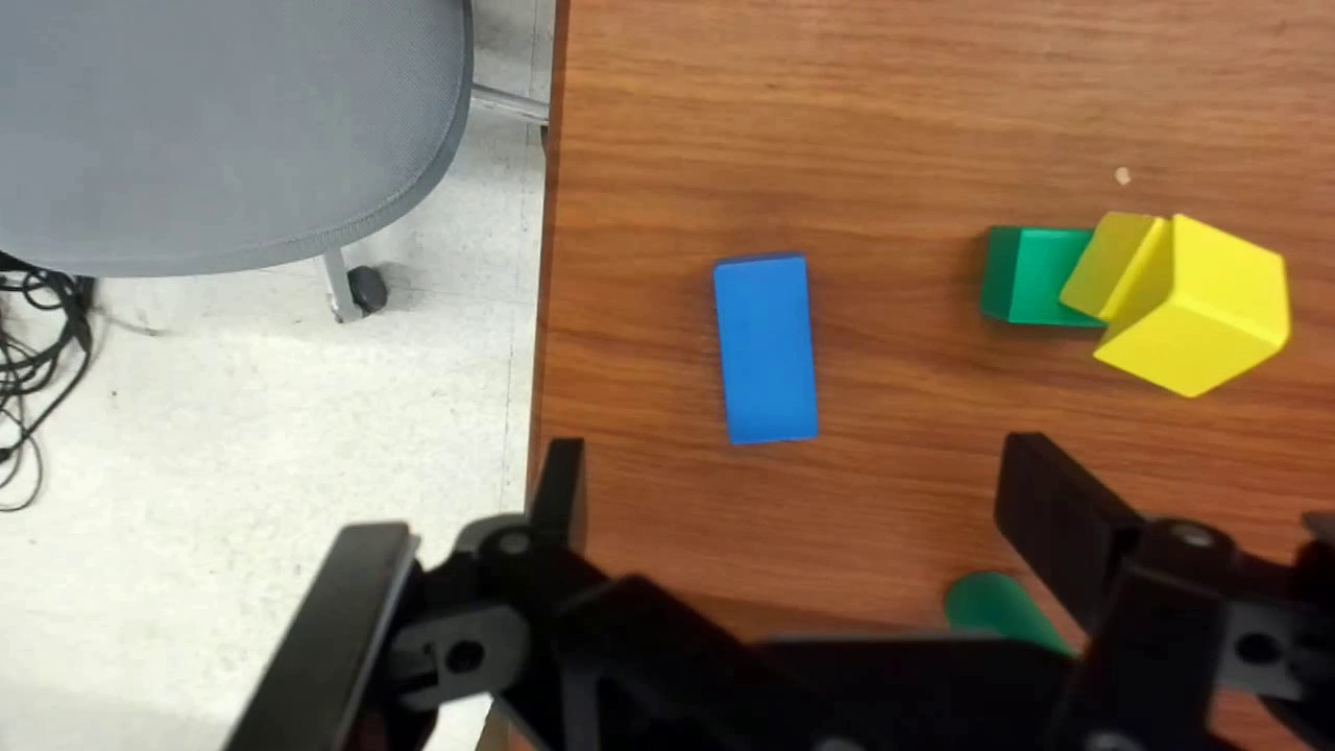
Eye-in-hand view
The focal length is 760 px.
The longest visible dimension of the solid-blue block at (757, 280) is 61 millimeters.
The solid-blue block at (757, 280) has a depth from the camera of 245 millimeters.
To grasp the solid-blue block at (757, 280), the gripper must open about 29 millimeters.
